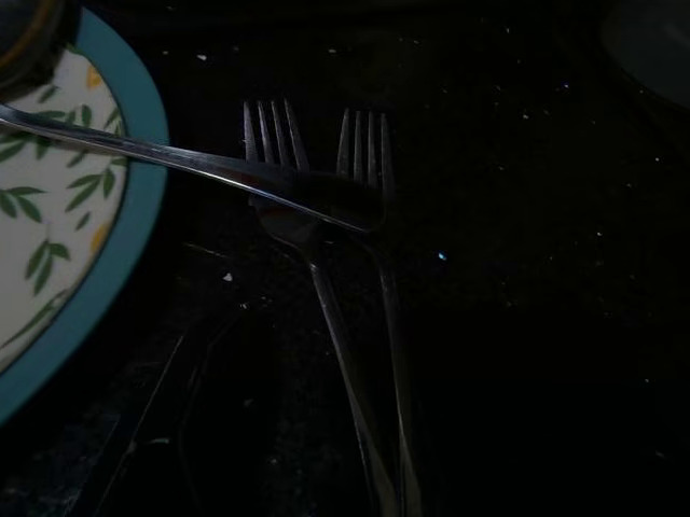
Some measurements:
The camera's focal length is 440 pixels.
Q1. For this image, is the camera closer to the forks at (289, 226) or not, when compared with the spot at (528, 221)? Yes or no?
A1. Yes.

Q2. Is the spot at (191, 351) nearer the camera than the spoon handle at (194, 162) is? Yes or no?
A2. Yes.

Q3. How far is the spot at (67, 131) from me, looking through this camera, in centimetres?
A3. 12.9 cm.

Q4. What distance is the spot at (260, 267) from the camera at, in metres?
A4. 0.123 m.

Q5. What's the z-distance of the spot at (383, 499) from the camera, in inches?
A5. 3.8 in.

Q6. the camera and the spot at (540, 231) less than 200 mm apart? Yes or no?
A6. Yes.

